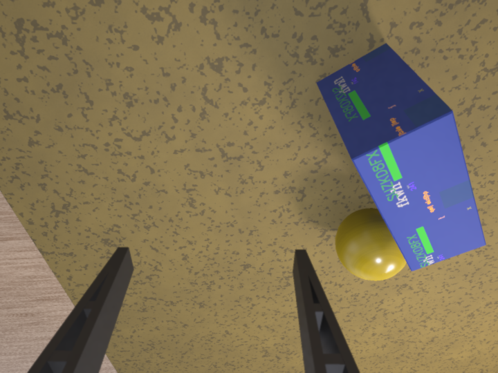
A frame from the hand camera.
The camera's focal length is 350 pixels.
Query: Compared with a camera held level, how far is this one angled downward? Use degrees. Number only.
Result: 48
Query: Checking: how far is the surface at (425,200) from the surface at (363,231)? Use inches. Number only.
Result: 4.2
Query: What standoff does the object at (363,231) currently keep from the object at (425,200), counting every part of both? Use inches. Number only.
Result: 0.3
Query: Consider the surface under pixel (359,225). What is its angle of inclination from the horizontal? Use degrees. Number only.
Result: 89
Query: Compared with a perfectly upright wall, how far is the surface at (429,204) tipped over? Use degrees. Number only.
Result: 90
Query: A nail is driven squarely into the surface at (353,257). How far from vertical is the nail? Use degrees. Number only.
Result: 51
